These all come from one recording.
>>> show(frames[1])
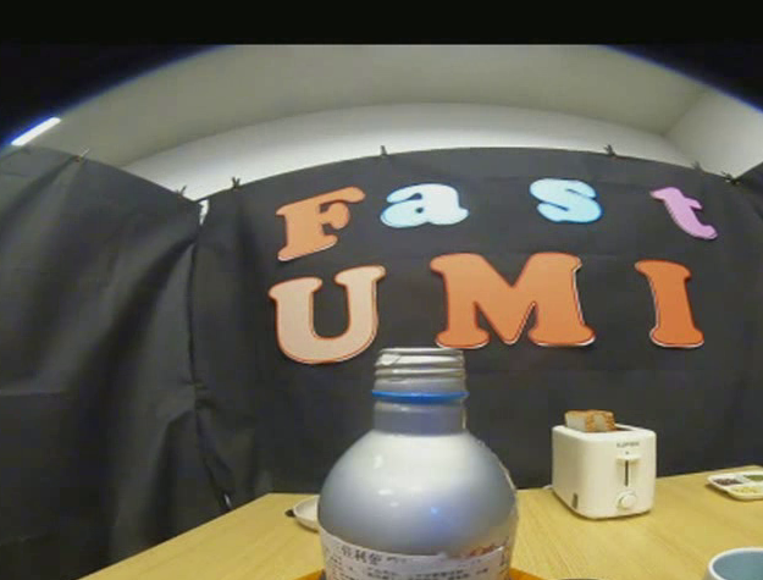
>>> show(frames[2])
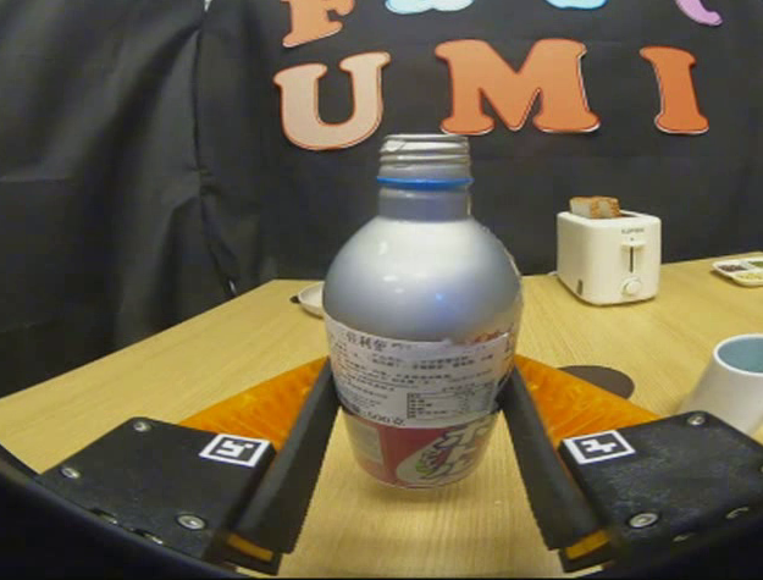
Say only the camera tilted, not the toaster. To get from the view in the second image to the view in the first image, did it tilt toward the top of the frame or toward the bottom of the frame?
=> toward the top of the frame
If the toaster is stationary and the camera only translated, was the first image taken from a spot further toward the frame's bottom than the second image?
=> no
